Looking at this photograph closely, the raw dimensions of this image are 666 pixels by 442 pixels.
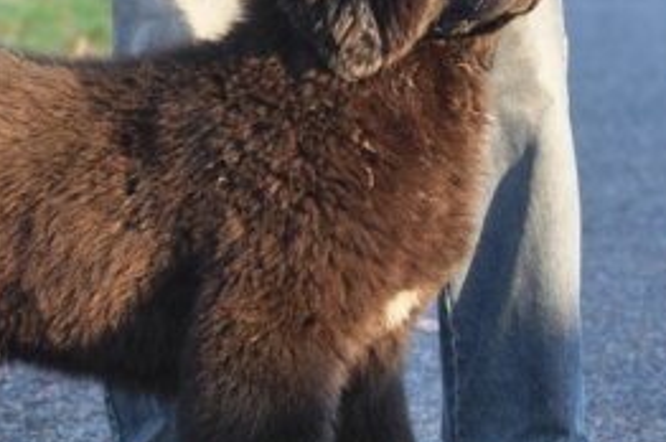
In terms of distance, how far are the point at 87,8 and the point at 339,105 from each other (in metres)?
12.1

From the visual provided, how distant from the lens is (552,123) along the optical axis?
4833 millimetres

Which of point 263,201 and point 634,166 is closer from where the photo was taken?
point 263,201

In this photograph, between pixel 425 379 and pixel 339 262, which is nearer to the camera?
pixel 339 262

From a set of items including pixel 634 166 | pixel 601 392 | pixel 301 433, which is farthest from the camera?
pixel 634 166

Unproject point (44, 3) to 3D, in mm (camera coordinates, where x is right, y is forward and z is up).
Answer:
(-2273, 16222, 1715)

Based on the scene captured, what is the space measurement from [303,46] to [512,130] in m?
0.73

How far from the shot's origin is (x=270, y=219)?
13.7 ft

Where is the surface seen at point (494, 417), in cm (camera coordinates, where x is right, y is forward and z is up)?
(37, 487, -46)

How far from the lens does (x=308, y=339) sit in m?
4.15

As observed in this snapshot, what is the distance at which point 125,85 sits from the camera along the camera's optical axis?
173 inches

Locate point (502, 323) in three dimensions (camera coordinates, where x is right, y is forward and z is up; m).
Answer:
(0.39, 4.84, -0.24)

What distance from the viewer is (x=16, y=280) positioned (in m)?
4.26

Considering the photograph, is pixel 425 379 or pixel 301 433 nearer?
pixel 301 433

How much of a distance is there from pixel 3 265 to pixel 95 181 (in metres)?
0.26

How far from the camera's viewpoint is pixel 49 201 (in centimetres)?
424

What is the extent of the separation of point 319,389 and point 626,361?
2457 millimetres

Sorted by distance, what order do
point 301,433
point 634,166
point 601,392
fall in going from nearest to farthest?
point 301,433, point 601,392, point 634,166

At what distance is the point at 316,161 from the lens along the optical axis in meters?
4.21

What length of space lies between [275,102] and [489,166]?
702 mm

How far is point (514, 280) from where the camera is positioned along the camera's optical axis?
4.85 m

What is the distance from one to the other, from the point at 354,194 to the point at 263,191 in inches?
7.3

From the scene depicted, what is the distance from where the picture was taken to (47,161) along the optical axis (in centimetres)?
427
